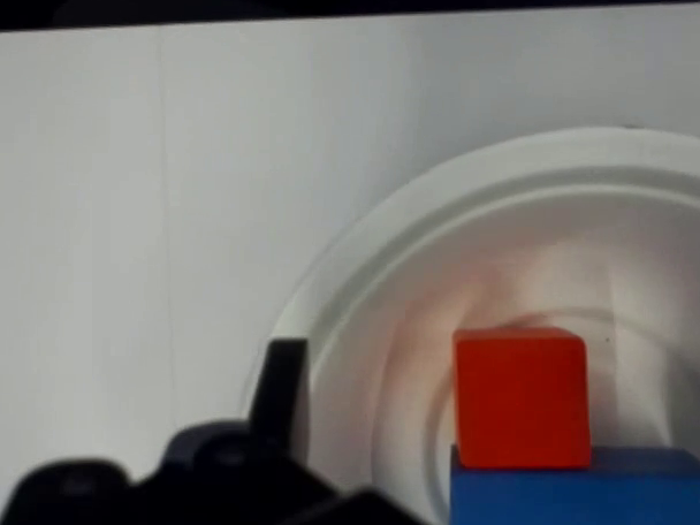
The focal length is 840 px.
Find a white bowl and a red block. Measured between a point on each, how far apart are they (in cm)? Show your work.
White bowl: at (609, 145), depth ~ 19.4 cm
Red block: at (519, 400), depth ~ 19.7 cm
Offset across the image ~ 6.2 cm
Depth offset = 19.7 - 19.4 = 0.3 cm
Total distance = sqrt(offset across the image**2 + depth offset**2) = sqrt(6.2**2 + 0.3**2) = 6.2 cm
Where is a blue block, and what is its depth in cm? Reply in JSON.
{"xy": [585, 509], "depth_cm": 19.4}
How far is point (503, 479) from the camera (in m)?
0.196
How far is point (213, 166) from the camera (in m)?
0.241
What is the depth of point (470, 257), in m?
0.214
